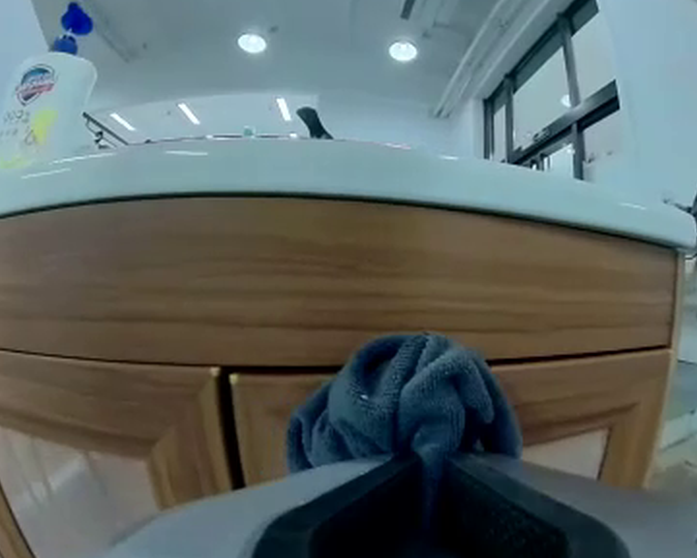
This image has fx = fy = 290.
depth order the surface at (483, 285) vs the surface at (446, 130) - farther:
the surface at (446, 130)
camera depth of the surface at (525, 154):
3.7 metres
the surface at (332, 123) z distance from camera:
5.8 metres
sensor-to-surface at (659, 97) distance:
1.3 metres
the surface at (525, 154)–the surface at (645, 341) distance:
4.7 metres
